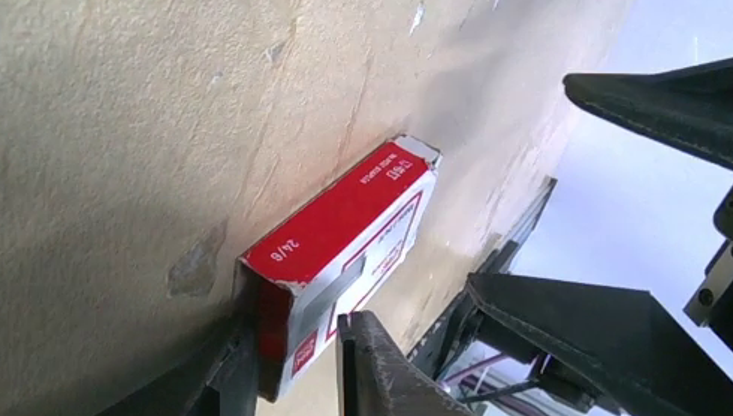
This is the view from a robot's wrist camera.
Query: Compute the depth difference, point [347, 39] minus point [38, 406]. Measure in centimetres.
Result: approx. 3.9 cm
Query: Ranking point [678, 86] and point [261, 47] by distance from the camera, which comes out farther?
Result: point [678, 86]
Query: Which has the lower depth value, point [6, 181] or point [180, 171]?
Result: point [6, 181]
